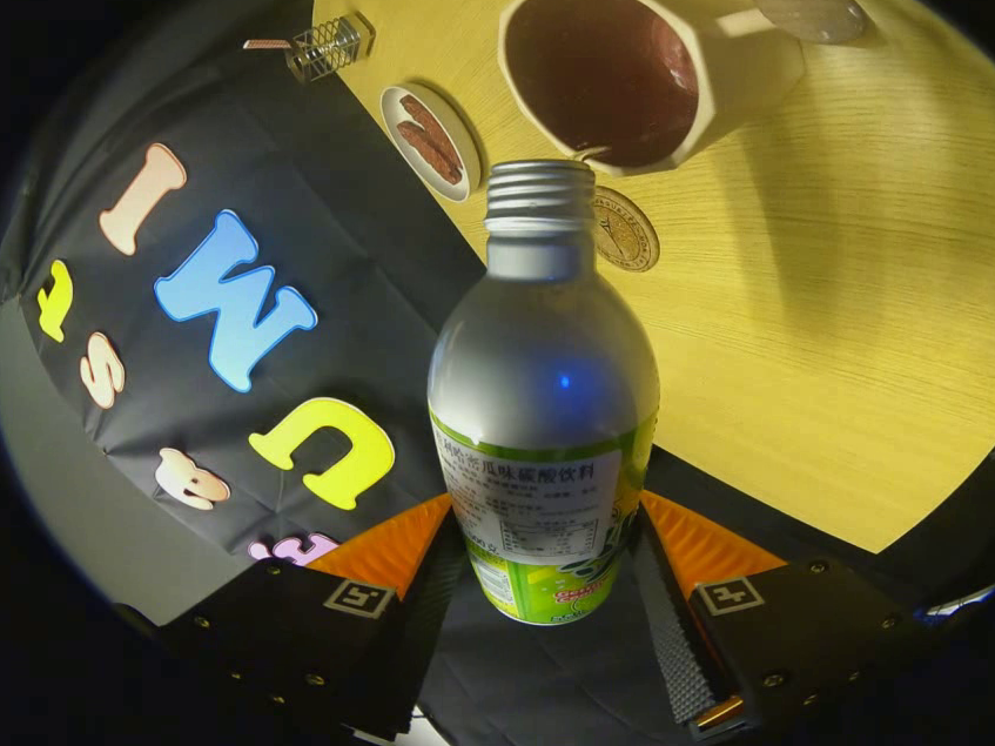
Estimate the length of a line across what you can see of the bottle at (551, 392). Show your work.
Real size ~ 5.8 cm
Edge pixels: (428, 392), (659, 392)
Apparent size = 659 - 428 = 231 px
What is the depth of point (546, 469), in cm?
8.4
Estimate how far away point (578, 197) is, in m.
0.083
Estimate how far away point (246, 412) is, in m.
0.659
